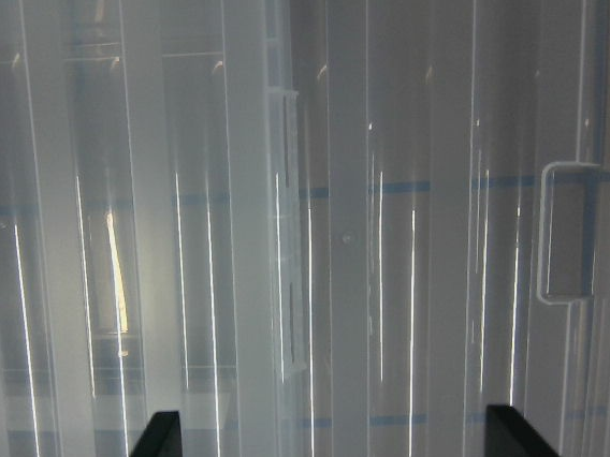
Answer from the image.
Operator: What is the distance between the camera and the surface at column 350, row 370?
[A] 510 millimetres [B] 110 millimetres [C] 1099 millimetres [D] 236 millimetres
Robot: [A]
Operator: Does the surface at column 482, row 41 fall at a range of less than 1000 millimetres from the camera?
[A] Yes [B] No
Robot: [A]
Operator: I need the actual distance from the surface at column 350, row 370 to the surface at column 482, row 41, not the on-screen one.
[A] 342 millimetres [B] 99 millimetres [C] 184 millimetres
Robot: [A]
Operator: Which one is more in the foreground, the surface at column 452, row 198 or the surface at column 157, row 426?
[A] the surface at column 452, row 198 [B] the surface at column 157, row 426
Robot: [B]
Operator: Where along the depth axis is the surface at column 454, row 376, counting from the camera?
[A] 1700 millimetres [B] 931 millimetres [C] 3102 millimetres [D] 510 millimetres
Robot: [D]
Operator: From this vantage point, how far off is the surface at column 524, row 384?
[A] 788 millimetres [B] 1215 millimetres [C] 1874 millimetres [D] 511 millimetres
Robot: [D]
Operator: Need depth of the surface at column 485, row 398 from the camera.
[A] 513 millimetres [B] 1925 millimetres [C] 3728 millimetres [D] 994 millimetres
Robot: [A]
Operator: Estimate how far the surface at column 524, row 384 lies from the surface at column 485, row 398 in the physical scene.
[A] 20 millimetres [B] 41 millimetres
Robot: [B]
